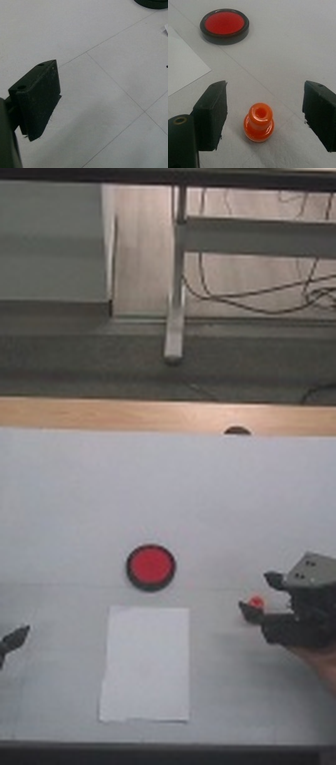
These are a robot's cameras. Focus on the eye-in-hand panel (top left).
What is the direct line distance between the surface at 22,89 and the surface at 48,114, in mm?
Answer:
25 millimeters
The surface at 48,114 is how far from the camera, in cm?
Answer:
9.4 centimeters
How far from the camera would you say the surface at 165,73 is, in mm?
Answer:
154 millimeters
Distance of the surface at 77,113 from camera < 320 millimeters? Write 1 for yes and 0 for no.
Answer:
1
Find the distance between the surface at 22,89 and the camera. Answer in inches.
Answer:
3.0 inches
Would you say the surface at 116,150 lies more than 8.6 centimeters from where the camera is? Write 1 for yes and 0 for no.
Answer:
1
